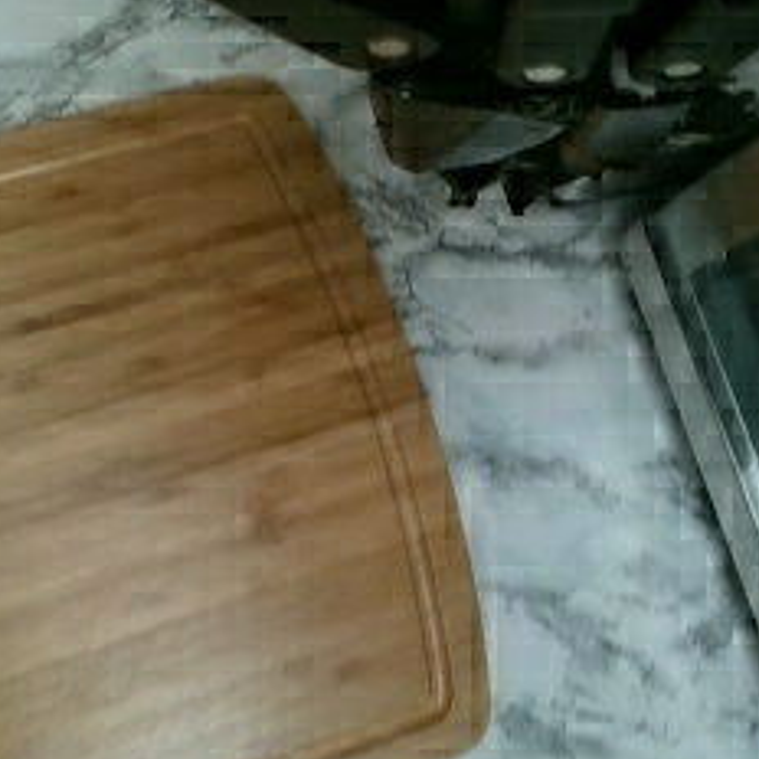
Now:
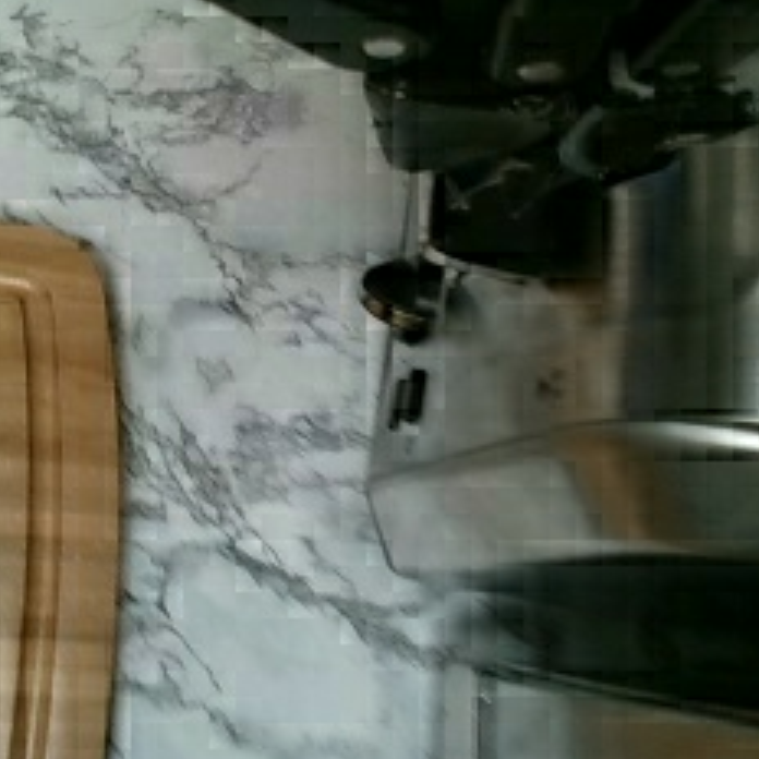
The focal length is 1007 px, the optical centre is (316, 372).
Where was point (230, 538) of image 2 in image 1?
[438, 238]
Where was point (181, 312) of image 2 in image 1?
[344, 104]
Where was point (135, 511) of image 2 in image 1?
[372, 244]
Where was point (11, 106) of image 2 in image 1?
[170, 12]
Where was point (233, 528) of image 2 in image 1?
[437, 231]
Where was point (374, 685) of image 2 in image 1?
[576, 295]
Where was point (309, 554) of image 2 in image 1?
[495, 229]
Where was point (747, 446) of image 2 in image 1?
out of view
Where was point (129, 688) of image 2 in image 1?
[418, 353]
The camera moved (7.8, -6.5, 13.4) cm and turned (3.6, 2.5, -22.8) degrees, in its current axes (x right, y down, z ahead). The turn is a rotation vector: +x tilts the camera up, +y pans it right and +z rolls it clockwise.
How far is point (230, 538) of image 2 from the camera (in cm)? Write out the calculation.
Same point in image 1: (438, 238)
Lens distortion: small
Corrected for the turn = (438, 238) rotated by (-3.6, -2.5, 22.8) degrees = (424, 349)
Disparity in x = 424 - 230 = 194 px
Pixels from centre = 424 - 316 = 108 px
Depth = (focal length · move right - pixels from centre · move ahead) / disparity = (1007 · 7.8 - 108 · 13.4) / 194 = (7854.6 - 1447.2) / 194 = 6407.4 / 194 = 33.0 cm
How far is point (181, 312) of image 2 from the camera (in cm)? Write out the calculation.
Same point in image 1: (344, 104)
Lens distortion: small
Corrected for the turn = (344, 104) rotated by (-3.6, -2.5, 22.8) degrees = (389, 192)
Disparity in x = 389 - 181 = 208 px
Pixels from centre = 389 - 316 = 73 px
Depth = (focal length · move right - pixels from centre · move ahead) / disparity = (1007 · 7.8 - 73 · 13.4) / 208 = (7854.6 - 978.2) / 208 = 6876.4 / 208 = 33.1 cm
